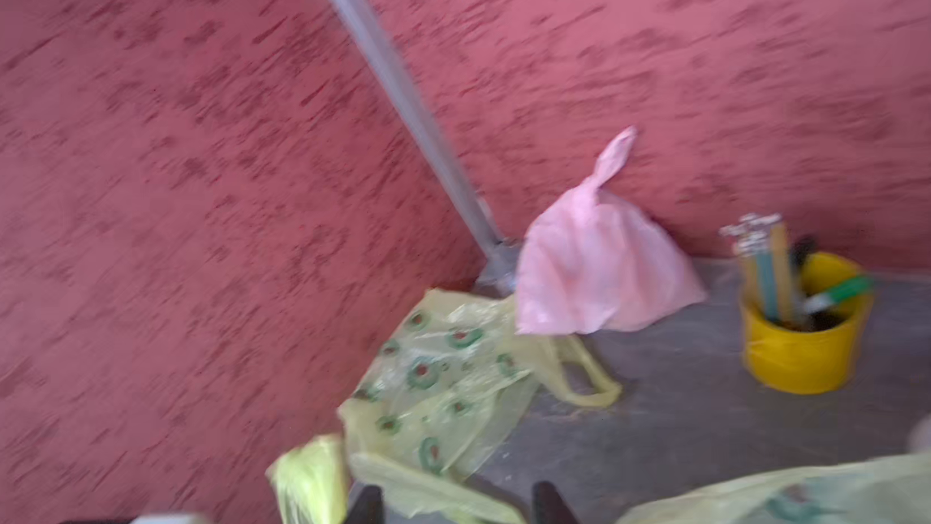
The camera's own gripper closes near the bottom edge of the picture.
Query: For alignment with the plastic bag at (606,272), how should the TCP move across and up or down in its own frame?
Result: 19.5 cm to the right, then 11.1 cm down.
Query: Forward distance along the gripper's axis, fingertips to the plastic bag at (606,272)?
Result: 38.4 cm.
